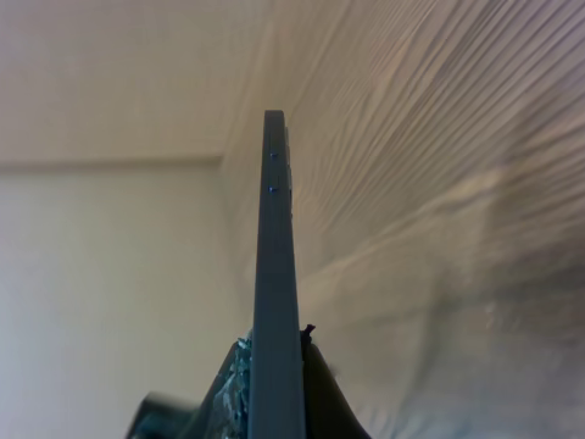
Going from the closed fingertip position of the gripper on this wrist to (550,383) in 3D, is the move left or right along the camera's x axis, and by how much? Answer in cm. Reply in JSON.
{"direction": "right", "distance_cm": 15.2}

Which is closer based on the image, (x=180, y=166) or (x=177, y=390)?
(x=177, y=390)

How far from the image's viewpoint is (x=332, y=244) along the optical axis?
1.546ft

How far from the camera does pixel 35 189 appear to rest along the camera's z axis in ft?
2.861

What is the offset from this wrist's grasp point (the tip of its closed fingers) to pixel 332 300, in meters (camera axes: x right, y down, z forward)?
(0.050, 0.065, 0.394)

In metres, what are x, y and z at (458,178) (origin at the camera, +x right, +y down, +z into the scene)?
(0.116, -0.029, 0.277)

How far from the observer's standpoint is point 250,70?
67.9 cm

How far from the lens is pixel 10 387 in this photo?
29.51 inches

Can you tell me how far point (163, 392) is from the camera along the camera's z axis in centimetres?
82.5

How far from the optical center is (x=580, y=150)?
200 millimetres

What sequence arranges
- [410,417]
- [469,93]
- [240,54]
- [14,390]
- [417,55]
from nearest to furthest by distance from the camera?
1. [469,93]
2. [417,55]
3. [410,417]
4. [240,54]
5. [14,390]

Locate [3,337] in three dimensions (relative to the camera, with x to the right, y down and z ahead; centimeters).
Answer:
(-57.5, 23.4, 77.1)

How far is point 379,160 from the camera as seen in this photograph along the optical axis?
0.362 metres

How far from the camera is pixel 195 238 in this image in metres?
0.950

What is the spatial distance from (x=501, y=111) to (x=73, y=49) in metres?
0.582

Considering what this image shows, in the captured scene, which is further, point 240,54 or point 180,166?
point 180,166

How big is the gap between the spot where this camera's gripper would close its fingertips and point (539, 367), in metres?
0.212

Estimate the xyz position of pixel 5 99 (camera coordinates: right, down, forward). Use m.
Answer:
(-0.472, -0.198, 0.638)

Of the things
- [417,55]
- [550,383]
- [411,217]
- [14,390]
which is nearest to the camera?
[550,383]

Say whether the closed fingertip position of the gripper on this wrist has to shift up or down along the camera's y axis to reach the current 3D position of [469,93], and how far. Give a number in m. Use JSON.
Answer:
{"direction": "up", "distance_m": 0.117}

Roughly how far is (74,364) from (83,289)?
15.1cm

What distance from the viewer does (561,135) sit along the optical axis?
20.8 centimetres

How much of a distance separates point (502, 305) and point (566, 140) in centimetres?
10.8

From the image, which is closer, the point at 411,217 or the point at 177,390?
the point at 411,217

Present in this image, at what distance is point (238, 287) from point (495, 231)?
748mm

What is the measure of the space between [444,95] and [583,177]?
0.111 metres

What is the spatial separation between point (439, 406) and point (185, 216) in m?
0.757
